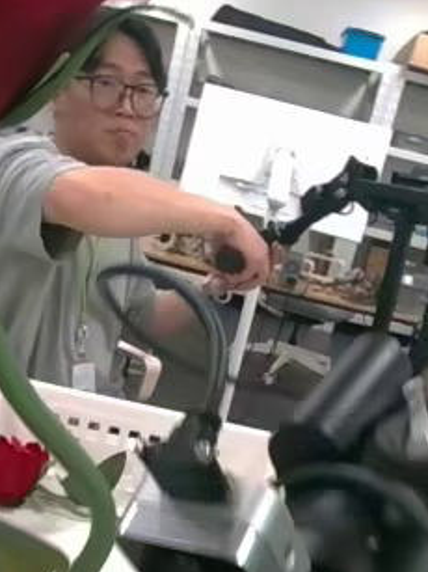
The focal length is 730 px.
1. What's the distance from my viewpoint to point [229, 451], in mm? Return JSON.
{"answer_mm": 879}
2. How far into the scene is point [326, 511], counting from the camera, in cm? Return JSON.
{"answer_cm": 28.1}
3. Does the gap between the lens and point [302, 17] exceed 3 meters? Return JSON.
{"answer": true}
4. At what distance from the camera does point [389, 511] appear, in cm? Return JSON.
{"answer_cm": 28.0}
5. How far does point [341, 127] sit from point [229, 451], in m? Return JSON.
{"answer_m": 2.418}
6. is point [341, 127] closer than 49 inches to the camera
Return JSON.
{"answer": false}
